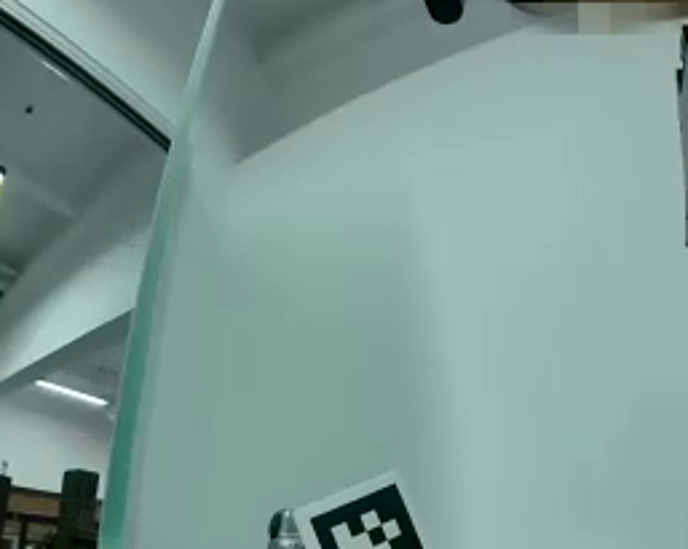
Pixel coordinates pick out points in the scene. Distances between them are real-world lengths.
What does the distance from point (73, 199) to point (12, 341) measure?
1367 mm

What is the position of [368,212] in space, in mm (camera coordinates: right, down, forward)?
(69, -174, 1189)

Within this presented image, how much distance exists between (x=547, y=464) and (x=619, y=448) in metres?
0.137

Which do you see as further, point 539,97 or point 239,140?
point 239,140

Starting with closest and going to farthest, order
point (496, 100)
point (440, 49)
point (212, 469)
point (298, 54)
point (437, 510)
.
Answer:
1. point (437, 510)
2. point (212, 469)
3. point (496, 100)
4. point (440, 49)
5. point (298, 54)

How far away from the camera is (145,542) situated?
27.62 inches

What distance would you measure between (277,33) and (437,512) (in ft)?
8.628

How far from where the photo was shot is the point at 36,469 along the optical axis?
304.4 cm

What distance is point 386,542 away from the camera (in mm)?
173

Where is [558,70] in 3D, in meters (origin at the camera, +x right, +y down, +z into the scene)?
(0.639, -0.622, 1.183)

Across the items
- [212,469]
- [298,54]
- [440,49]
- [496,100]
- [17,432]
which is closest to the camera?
[212,469]

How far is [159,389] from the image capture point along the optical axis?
922mm

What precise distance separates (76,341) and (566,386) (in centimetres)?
246.3

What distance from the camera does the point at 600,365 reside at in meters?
0.739

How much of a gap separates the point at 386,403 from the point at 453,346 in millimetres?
190

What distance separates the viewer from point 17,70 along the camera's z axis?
217.0 centimetres

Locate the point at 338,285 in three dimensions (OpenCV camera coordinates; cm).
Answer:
(-1.3, 2.7, 110.1)

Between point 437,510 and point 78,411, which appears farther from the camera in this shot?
point 78,411

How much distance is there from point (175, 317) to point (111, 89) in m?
0.775

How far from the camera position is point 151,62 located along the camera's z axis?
4.604ft

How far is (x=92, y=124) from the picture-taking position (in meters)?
2.657

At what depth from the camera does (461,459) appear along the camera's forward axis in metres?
0.741

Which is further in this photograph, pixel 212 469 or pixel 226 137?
pixel 226 137
